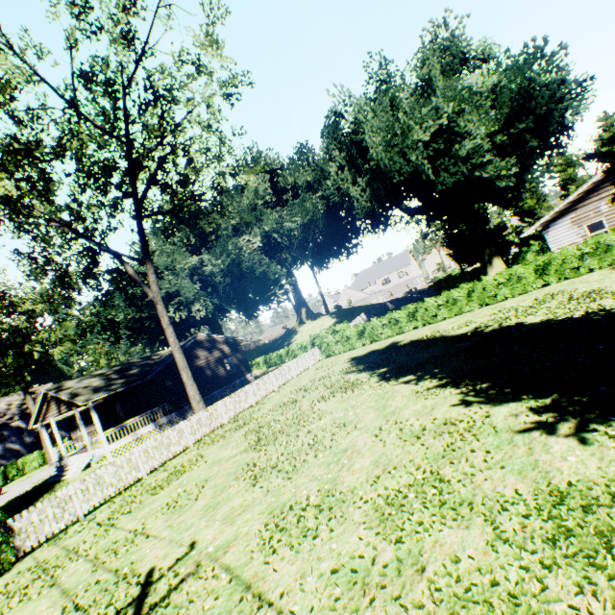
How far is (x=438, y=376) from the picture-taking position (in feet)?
36.9

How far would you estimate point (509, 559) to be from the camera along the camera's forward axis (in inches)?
147

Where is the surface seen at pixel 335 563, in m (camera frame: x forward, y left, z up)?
(4.75, -0.44, -3.95)

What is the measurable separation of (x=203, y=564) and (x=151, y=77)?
19.9 m

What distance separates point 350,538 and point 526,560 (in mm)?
2546

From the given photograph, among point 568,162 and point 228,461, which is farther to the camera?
point 568,162

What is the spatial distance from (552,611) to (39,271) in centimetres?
2737

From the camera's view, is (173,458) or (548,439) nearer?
(548,439)

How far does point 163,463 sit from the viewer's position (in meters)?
14.9

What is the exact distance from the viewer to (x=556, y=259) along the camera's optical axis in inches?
738

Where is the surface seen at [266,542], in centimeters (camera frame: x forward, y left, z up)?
(592, 79, -452)

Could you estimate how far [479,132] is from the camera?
2341 cm

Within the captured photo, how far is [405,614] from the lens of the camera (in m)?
3.61

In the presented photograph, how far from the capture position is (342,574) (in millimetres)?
4508

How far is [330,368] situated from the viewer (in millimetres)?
22234

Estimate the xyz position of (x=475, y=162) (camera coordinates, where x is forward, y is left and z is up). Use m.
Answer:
(23.36, -12.74, 10.99)

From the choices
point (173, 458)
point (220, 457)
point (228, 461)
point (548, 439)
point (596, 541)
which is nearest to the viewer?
point (596, 541)

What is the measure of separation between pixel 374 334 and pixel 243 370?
1499cm

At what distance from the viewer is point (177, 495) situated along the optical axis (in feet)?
33.4

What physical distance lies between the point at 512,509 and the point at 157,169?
21445 mm

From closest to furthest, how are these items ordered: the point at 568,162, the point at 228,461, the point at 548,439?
the point at 548,439, the point at 228,461, the point at 568,162

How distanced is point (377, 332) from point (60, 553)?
844 inches

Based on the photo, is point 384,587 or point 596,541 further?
point 384,587
